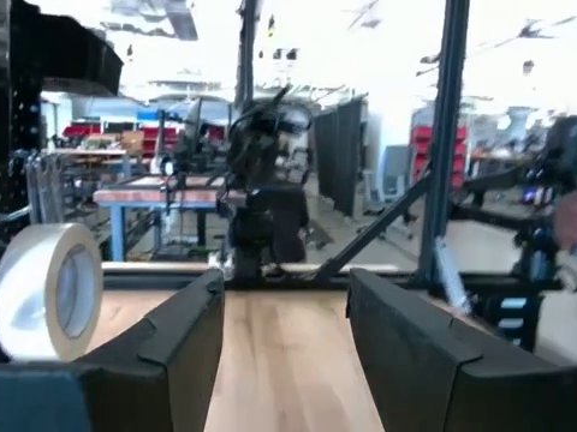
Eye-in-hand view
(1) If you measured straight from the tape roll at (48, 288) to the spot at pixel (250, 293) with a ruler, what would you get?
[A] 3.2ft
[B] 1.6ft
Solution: [B] 1.6ft
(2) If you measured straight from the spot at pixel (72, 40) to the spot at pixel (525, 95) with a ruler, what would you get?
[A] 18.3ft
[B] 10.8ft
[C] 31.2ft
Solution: [A] 18.3ft
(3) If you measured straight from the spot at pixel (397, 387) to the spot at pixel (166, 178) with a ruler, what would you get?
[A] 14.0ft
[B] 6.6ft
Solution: [B] 6.6ft
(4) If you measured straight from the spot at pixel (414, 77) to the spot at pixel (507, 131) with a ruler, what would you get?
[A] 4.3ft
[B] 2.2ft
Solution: [A] 4.3ft
